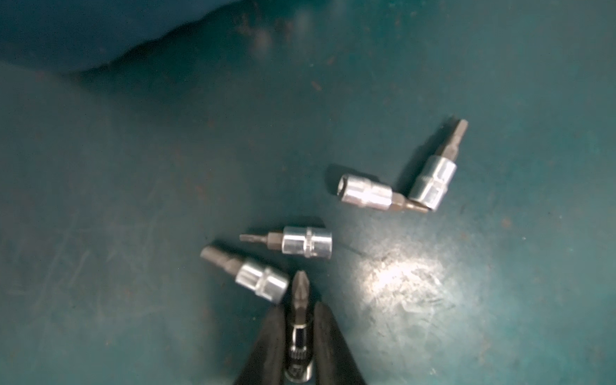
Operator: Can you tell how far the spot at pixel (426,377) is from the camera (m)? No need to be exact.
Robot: approximately 0.10 metres
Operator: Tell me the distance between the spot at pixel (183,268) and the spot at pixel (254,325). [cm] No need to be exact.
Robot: approximately 4 centimetres
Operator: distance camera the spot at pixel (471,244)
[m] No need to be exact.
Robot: approximately 0.10 metres
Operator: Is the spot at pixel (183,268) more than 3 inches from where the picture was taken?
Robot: yes
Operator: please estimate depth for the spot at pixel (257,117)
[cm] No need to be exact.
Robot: approximately 9 centimetres
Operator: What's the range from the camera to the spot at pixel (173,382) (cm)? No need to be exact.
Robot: approximately 10 centimetres
